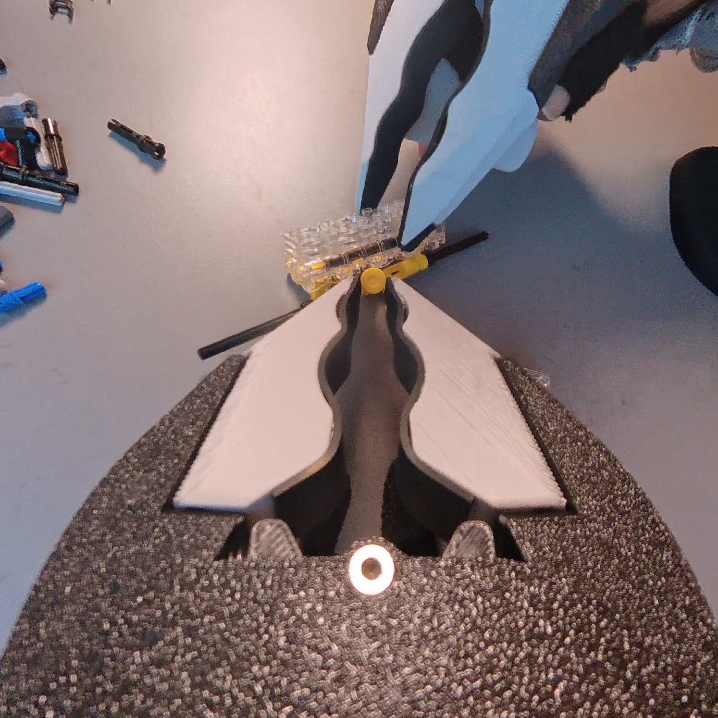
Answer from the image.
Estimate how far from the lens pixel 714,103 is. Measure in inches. Approximately 11.8 inches
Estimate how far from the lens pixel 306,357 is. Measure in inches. Approximately 3.8 inches
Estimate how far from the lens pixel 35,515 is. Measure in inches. Approximately 5.3 inches
